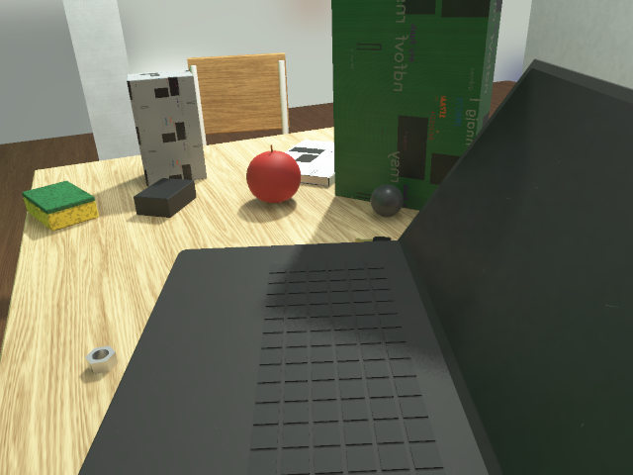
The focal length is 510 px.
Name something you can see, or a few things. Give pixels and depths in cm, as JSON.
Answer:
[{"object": "ball", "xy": [387, 200], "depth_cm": 60.8}, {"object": "laptop", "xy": [413, 324], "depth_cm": 41.3}]

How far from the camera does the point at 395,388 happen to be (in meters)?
0.35

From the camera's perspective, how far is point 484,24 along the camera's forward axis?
52.3cm

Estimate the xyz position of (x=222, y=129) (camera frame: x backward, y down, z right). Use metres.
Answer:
(-2.326, -0.492, -0.429)

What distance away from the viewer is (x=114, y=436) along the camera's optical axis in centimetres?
31.9

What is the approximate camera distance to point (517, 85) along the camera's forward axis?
18.72 inches

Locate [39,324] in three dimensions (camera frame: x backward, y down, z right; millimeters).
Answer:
(-452, 76, -245)

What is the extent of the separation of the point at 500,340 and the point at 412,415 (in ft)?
0.24

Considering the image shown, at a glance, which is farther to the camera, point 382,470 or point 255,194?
point 255,194

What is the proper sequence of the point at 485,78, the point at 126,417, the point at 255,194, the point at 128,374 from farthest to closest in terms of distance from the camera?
the point at 255,194 → the point at 485,78 → the point at 128,374 → the point at 126,417

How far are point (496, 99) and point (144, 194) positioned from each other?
5.19 meters

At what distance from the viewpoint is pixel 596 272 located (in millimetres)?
285

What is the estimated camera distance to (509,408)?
29.5 centimetres

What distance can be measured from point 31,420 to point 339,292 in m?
0.25

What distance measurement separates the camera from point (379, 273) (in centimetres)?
48.5

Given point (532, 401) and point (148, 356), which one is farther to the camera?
point (148, 356)

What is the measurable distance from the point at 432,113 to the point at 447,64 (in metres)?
0.06

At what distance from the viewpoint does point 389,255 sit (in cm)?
51.8
